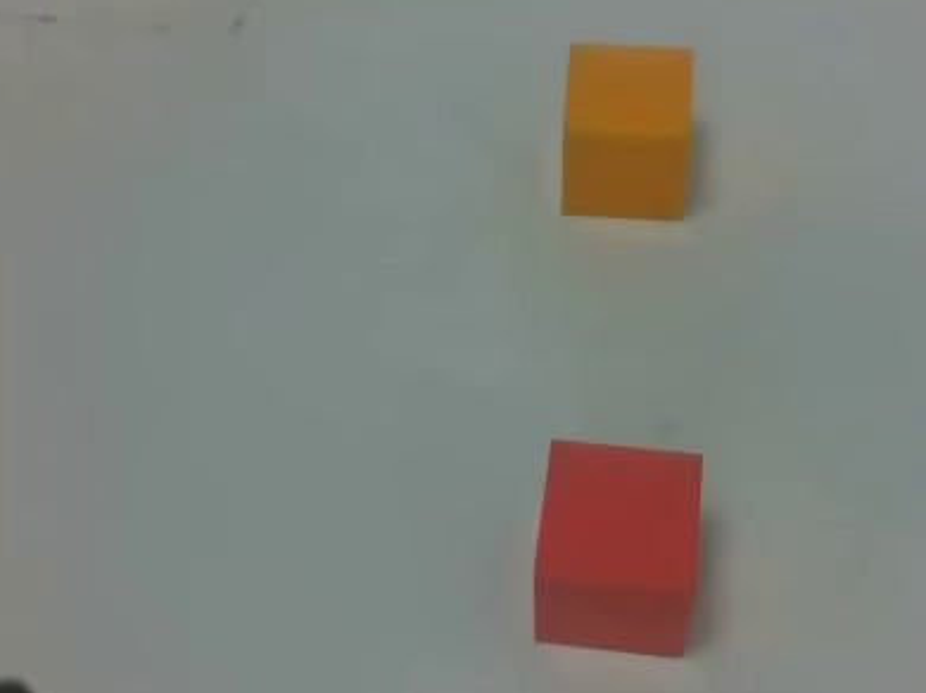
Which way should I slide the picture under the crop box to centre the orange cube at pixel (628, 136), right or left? left
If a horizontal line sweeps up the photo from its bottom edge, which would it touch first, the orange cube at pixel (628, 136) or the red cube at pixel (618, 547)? the red cube
